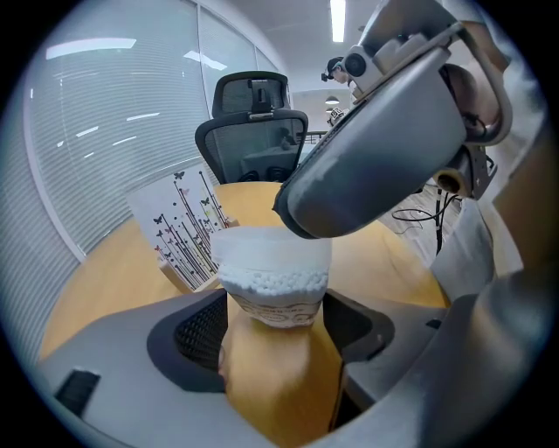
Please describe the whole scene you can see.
A gripper's two dark-padded fingers are on either side of a whitish container full of small white tips, above a wooden table. A card with butterflies and thin stems stands on the table, with a dark mesh-backed office chair behind it. Glass panels with blinds line the left side, and a large grey piece of equipment and a person are on the right.
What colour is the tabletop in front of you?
The tabletop is a yellowish, light wood colour.
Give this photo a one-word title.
Grasping
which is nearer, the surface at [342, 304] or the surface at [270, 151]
the surface at [342, 304]
